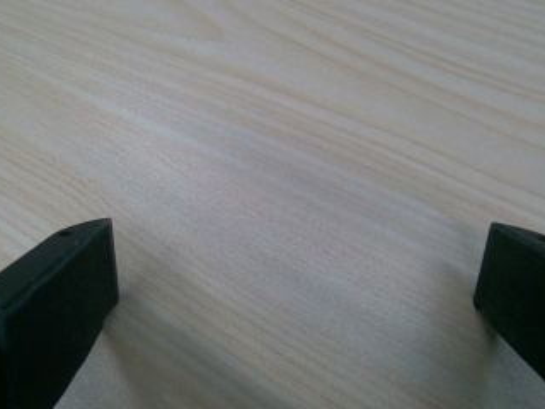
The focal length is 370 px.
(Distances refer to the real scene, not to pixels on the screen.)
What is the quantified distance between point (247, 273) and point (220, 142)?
45 mm

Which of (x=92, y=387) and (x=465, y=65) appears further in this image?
(x=465, y=65)

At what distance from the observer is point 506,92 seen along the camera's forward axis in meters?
0.134

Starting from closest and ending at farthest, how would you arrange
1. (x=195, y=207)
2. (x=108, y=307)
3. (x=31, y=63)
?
(x=108, y=307)
(x=195, y=207)
(x=31, y=63)

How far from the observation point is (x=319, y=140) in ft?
0.399

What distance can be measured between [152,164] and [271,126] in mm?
40

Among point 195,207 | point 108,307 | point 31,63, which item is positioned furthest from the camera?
point 31,63

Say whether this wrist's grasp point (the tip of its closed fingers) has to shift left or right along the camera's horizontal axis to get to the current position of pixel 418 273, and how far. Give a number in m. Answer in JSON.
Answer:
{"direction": "right", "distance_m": 0.035}

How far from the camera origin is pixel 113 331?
0.302ft

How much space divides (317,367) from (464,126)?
92 millimetres

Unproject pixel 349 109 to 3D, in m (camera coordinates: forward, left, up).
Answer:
(0.128, -0.026, 0.032)

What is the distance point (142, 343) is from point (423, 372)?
69 mm

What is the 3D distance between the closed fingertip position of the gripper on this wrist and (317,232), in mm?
10

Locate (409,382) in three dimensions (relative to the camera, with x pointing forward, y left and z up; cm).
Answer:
(9.0, -3.3, -4.3)

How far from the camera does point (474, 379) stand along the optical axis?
0.091 m

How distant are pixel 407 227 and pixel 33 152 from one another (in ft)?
0.389

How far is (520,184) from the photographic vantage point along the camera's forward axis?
0.117 metres

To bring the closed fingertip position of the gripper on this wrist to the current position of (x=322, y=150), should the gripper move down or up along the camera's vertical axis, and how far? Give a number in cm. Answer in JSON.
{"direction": "up", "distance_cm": 2.4}

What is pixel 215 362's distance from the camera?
0.090m

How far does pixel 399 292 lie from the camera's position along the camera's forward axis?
10.0 cm

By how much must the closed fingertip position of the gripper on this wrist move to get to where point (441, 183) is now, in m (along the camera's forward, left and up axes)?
(0.003, -0.048, 0.013)

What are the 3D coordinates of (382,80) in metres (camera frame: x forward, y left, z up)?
(0.135, -0.039, 0.045)

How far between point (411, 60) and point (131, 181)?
110 mm

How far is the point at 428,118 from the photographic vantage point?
127mm

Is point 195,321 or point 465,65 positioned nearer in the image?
point 195,321

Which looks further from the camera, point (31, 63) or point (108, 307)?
point (31, 63)

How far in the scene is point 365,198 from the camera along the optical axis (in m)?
0.112
